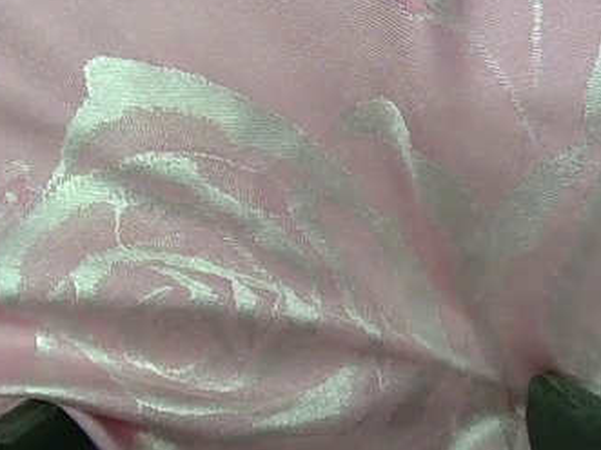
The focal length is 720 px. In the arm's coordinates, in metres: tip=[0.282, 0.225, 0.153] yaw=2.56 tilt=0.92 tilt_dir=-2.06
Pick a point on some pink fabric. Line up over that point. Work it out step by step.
Pink fabric: at (256, 169)
Where the gripper would land: (316, 390)
Error right in the image ≈ -0.010 m
Error up in the image ≈ 0.044 m
Image right, in the arm's axes = (cos(yaw), sin(yaw)) = (cos(2.56), sin(2.56)) = (-0.836, 0.549)
Image up, in the arm's axes = (-sin(yaw), cos(yaw)) = (-0.549, -0.836)
Move = error right × image right + error up × image up = -0.010 × (-0.836, 0.549) + 0.044 × (-0.549, -0.836) = (-0.016, -0.042) m
Goal = tip + move = (0.282, 0.225) + (-0.016, -0.042) = (0.266, 0.183) m
Length of the move = √((-0.016)² + (-0.042)²) = 0.045 m
Lined up to begin with (within 0.02 m)? 0.045 ≥ 0.02, so no
